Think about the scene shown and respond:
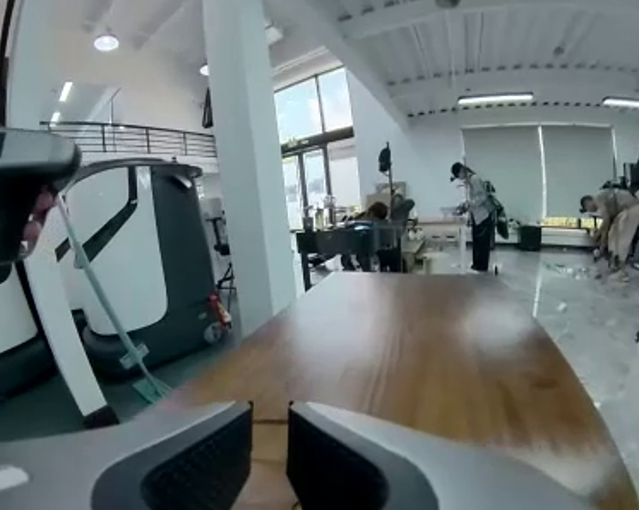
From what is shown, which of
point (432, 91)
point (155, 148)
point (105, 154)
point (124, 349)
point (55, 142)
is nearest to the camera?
point (55, 142)

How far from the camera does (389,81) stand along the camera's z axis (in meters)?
3.651

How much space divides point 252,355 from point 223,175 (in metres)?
0.977

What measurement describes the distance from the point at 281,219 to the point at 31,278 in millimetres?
1033

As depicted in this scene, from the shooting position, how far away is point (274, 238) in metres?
1.185

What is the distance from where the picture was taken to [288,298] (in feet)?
4.232

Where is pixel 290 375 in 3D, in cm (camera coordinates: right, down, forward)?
(-4.3, 19.6, 39.0)

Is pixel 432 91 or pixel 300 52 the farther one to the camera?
pixel 300 52

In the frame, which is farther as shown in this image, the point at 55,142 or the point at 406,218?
the point at 406,218

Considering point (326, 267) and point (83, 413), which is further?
point (326, 267)

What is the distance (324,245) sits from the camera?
162.9 centimetres

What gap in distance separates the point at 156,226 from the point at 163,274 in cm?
24.0

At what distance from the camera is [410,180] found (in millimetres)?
5516

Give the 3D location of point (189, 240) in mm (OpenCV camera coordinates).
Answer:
(-677, -85, 1240)

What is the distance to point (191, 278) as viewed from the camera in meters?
1.239

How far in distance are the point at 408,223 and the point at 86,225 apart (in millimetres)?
3011

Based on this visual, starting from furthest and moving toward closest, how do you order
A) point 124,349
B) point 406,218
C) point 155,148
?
point 155,148 > point 406,218 > point 124,349

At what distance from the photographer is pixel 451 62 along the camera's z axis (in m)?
2.737

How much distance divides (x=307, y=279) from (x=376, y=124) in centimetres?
509.6

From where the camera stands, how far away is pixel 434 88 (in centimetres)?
357.8

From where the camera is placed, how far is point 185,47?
4.964 m

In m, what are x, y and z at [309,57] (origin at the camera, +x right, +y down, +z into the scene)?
(-0.083, -4.720, 5.424)

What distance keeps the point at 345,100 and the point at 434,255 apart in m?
4.741
